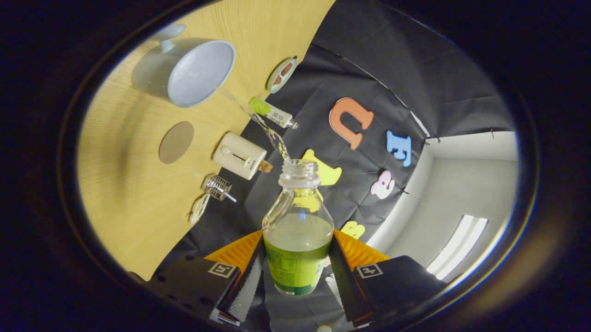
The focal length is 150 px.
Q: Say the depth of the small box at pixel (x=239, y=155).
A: 45.1 cm from the camera.
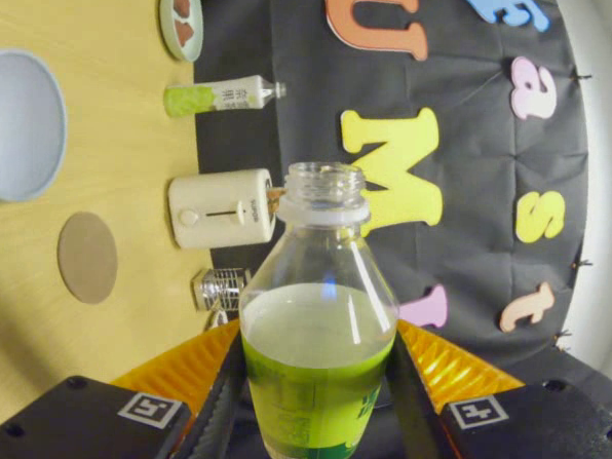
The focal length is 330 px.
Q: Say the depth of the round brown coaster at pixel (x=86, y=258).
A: 31.0 cm from the camera.
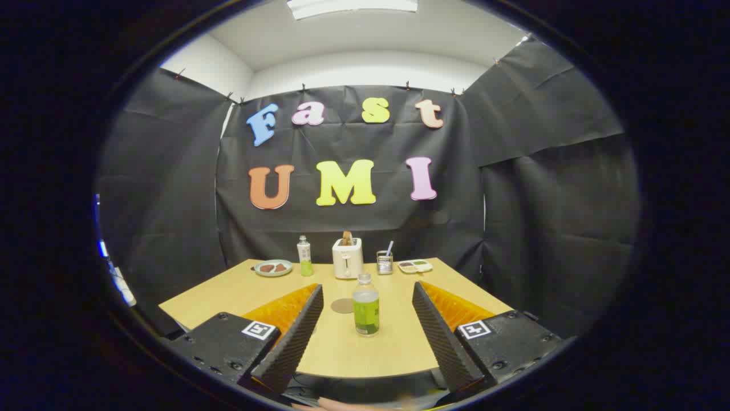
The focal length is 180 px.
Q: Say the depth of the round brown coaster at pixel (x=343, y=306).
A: 51.2 cm from the camera.
